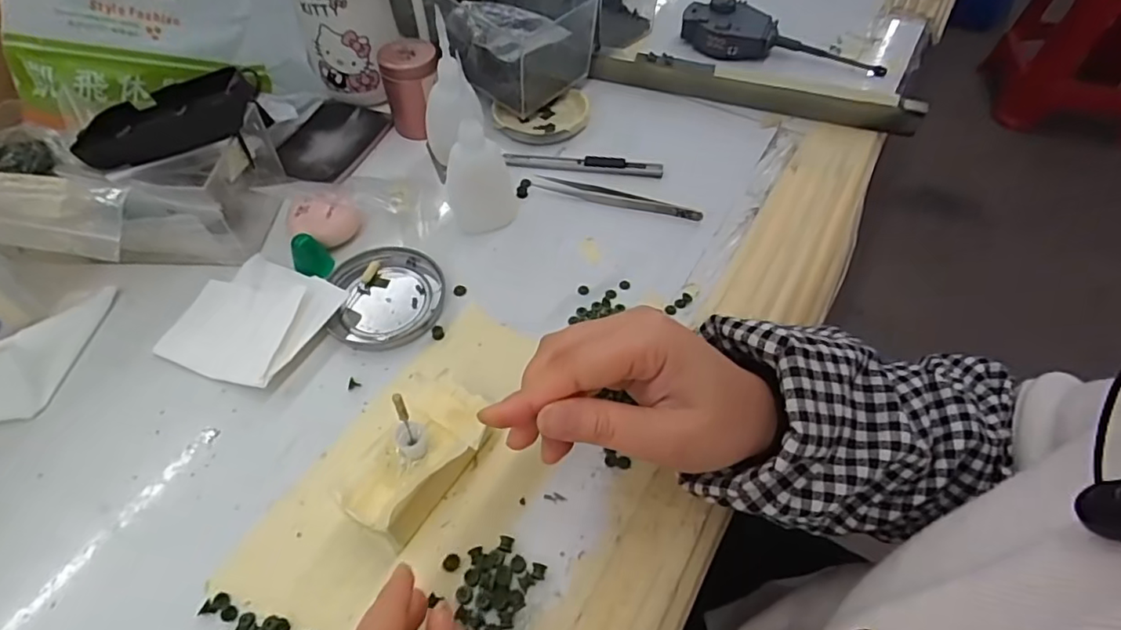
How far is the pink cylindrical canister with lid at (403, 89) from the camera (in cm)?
46.4
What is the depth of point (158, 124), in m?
0.361
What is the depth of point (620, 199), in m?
0.426
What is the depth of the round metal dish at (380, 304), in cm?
37.8
